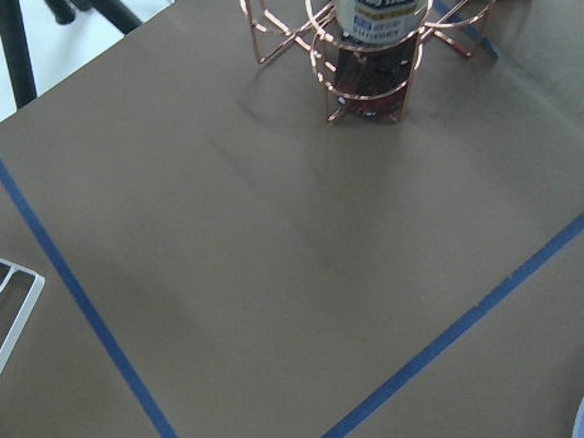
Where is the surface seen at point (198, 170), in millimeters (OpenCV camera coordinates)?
(-84, -44, 525)

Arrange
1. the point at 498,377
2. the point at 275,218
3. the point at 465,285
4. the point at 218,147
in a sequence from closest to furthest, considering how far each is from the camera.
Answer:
the point at 498,377, the point at 465,285, the point at 275,218, the point at 218,147

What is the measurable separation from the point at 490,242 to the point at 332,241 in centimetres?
12.4

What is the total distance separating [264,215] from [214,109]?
0.126 meters

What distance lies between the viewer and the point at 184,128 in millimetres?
547

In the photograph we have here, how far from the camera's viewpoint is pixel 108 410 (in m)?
0.439

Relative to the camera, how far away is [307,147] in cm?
52.1

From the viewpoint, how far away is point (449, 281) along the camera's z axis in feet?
1.510

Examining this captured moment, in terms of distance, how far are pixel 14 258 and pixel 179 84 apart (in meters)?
0.221

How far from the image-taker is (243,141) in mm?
532

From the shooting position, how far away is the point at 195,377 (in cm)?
44.3

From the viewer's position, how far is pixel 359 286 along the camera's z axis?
463mm

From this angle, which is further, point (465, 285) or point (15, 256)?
point (15, 256)

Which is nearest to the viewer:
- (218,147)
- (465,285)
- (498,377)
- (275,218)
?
(498,377)

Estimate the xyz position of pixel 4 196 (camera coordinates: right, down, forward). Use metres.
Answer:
(-0.265, -0.020, 0.534)

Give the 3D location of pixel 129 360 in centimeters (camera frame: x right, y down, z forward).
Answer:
(-12.7, 11.1, 45.8)

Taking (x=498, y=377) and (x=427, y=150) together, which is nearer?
(x=498, y=377)

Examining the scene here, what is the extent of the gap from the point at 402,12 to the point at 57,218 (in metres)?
0.337

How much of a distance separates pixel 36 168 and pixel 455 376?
40.8 centimetres

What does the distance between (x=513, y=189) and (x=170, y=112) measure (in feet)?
1.026

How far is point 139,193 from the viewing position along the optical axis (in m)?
0.524

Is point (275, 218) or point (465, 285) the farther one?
point (275, 218)

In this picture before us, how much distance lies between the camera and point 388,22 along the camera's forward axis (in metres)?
0.429
